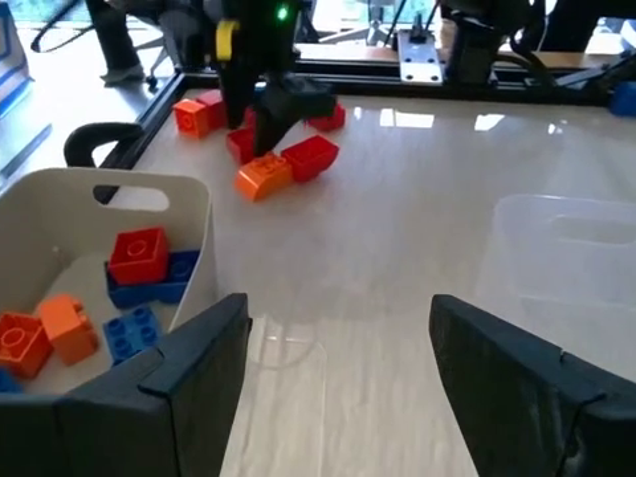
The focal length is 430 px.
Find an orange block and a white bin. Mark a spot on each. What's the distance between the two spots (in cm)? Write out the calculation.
Orange block: pixel (70, 335), depth ≈ 25.8 cm
White bin: pixel (595, 273), depth ≈ 28.8 cm
Gap across the image ≈ 34.2 cm
Depth gap = 28.8 − 25.8 = 3.0 cm
Total distance = √(gap across the image² + depth gap²) = √(34.2² + 3.0²) = 34.3 cm
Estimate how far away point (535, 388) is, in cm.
6.5
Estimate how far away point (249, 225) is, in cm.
37.1
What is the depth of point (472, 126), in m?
0.478
